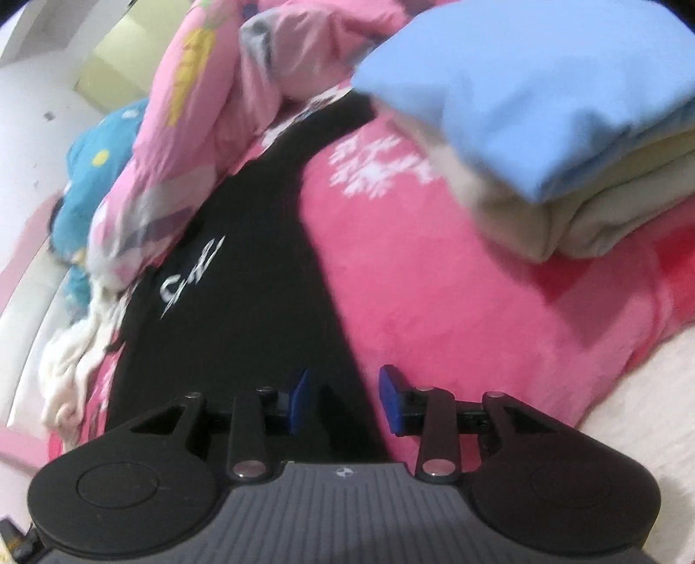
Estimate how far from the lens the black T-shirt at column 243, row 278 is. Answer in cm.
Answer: Looks like 30.9 cm.
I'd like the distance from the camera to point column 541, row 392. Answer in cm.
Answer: 10.5 cm or so.
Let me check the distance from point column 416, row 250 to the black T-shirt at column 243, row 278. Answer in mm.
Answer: Looks like 188 mm.
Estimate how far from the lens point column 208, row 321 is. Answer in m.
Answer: 0.316 m or so.
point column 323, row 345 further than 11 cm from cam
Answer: Yes
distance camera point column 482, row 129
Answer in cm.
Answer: I'd say 8.4 cm.
